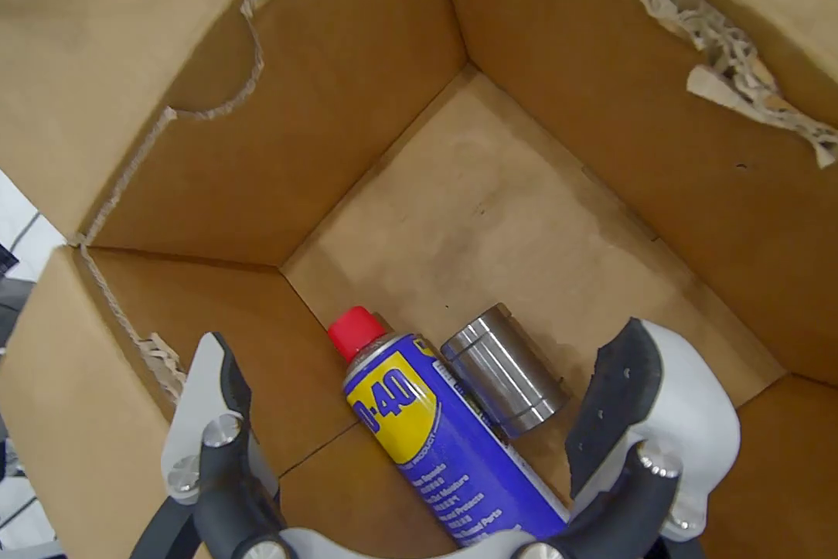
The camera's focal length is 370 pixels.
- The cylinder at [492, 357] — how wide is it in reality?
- 4.4 centimetres
